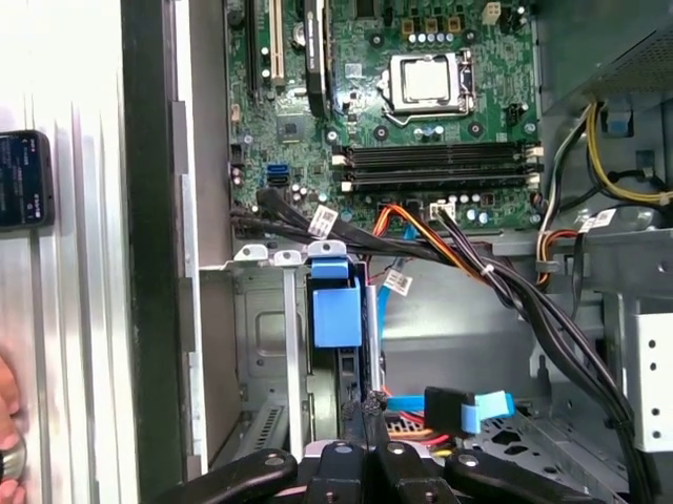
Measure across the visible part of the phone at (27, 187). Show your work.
Physical size ≈ 7.8 cm
Edges: (27, 130), (27, 227)
Size in the image = 227 − 130 = 97 px
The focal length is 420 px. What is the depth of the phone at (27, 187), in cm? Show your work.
Depth = focal length × physical size / size in the image = 420 × 7.8 / 97 = 33.8 cm
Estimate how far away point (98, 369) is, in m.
0.344
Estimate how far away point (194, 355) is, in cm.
17.7
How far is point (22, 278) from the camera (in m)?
0.345
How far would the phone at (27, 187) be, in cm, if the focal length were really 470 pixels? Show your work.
Depth = focal length × physical size / size in the image = 470 × 7.8 / 97 = 37.8 cm
